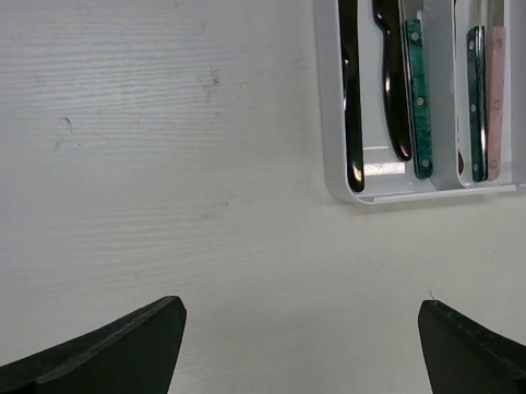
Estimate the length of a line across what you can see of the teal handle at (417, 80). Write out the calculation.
Real span ≈ 11.5 cm
Opposite edges: (413, 18), (424, 178)
Span in pixels = sqrt((424 - 413)^2 + (178 - 18)^2) = 160 px
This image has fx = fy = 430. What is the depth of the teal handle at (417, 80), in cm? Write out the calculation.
Distance from the camera = focal length * real span / span in pixels = 430 * 11.5 / 160 = 30.9 cm
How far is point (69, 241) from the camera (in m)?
0.272
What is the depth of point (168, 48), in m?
0.272
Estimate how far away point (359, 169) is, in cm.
31.3
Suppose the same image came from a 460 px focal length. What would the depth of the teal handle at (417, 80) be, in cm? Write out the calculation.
Distance from the camera = focal length * real span / span in pixels = 460 * 11.5 / 160 = 33.1 cm
